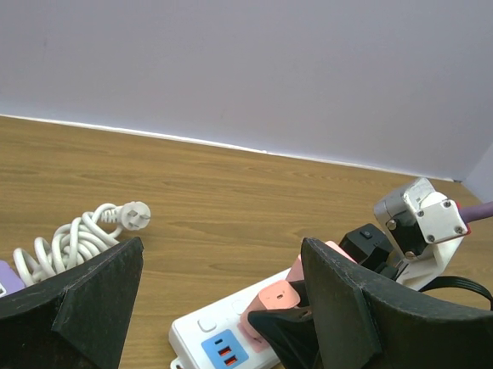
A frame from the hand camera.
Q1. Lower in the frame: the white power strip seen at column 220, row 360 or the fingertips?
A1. the white power strip seen at column 220, row 360

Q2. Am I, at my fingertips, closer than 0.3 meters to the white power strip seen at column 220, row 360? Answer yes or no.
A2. yes

